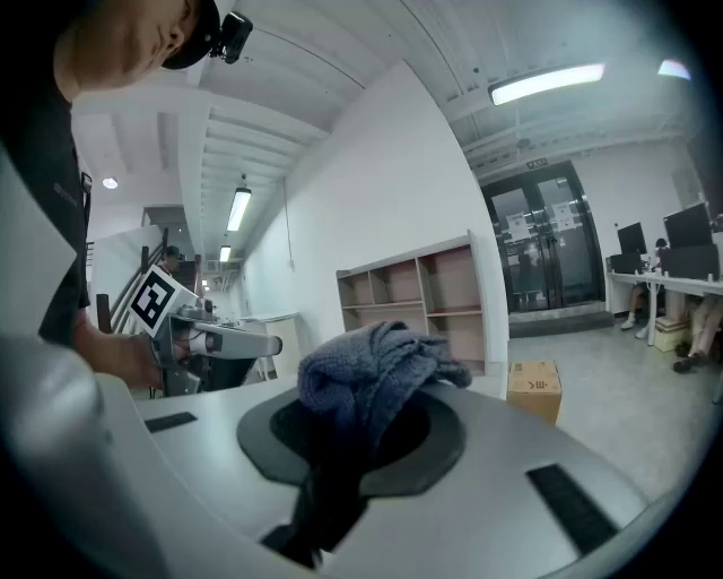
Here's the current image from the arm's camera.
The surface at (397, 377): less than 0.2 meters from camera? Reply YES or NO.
YES
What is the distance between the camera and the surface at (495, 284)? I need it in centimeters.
65.0 centimeters
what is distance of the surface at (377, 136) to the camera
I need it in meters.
0.999 meters
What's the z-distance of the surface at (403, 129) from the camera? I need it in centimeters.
85.7 centimeters
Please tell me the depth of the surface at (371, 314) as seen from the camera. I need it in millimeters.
1184 millimeters
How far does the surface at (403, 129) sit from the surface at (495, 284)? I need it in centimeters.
107.2 centimeters
